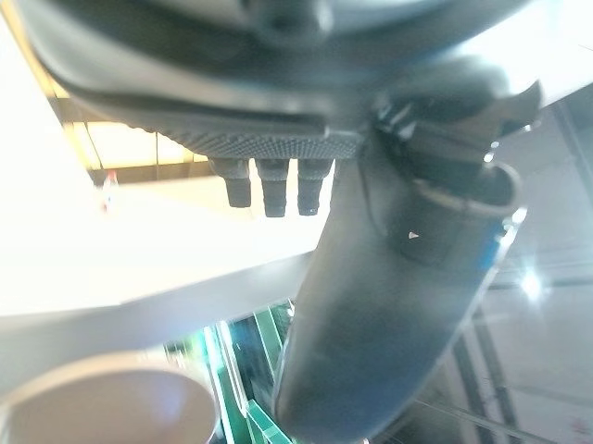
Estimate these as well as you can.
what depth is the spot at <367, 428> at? I'd estimate 9.4 cm.
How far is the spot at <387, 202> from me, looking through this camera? About 6.1 cm from the camera.
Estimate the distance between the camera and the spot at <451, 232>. I'd say 5.9 cm.
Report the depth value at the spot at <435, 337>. Its depth is about 7.2 cm.
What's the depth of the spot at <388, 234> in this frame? Somewhere near 6.4 cm.
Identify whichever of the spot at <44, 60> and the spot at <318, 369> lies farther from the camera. The spot at <318, 369>.
